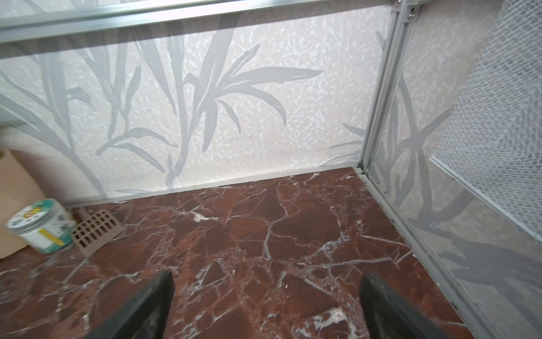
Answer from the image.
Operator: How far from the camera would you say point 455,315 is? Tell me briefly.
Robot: In camera coordinates, point 455,315 has a depth of 11.1 in.
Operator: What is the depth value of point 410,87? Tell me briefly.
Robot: The range from the camera to point 410,87 is 16.4 in.
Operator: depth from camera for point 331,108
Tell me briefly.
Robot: The distance from the camera to point 331,108 is 19.6 in.
